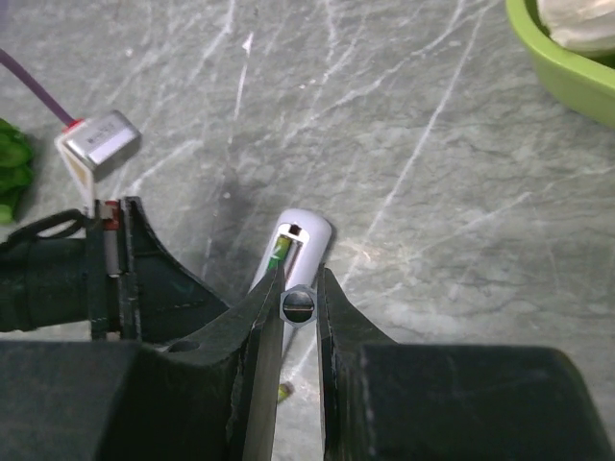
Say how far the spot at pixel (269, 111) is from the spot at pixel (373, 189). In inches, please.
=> roughly 5.2 inches
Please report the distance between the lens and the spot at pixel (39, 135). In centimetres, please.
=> Looks like 49.5 centimetres.
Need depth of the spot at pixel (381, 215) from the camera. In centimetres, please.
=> Close to 28.9 centimetres.
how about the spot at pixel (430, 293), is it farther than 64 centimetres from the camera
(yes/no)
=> No
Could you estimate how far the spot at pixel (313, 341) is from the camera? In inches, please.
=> It's about 11.3 inches away.
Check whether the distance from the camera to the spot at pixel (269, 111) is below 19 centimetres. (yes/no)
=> No
